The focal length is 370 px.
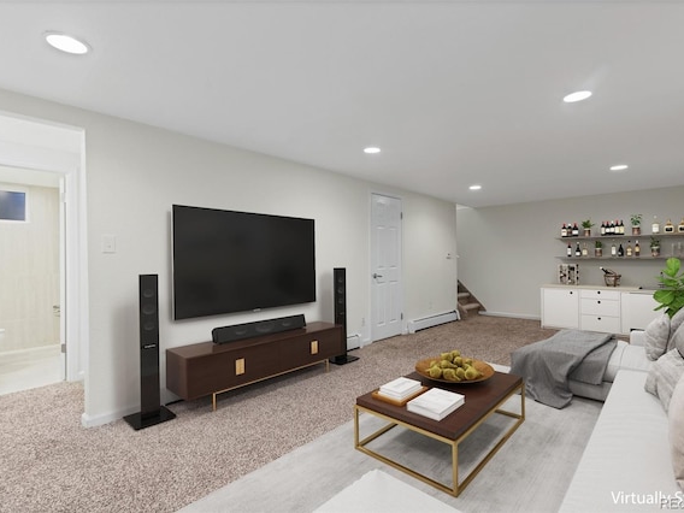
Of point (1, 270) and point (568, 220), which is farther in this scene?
point (568, 220)

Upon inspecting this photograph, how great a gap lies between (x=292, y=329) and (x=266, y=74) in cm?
246

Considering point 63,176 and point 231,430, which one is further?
point 63,176

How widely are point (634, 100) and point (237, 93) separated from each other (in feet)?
9.12

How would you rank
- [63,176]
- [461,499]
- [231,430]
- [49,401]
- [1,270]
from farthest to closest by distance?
[1,270] → [63,176] → [49,401] → [231,430] → [461,499]

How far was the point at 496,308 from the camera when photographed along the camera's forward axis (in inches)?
307

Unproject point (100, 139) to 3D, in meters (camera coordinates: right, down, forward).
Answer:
(-1.85, -0.90, 2.92)

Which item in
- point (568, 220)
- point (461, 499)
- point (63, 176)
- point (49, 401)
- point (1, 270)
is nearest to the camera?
point (461, 499)

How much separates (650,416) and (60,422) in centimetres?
393

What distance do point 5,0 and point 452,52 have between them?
6.85 feet

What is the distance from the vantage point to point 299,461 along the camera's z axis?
7.43 feet

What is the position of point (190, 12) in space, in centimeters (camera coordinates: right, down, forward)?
(-68, -111, 171)

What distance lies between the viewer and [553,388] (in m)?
3.09

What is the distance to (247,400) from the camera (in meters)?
3.27

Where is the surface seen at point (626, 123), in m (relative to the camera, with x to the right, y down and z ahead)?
(2.37, -1.10, 3.03)

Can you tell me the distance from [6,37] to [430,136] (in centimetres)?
293

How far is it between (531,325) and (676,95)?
4788mm

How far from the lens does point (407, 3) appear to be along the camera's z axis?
163 cm

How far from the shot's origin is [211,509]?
6.09 ft

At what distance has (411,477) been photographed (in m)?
2.09

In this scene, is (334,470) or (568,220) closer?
(334,470)

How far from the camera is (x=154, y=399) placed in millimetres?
2943

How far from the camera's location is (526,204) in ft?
24.3
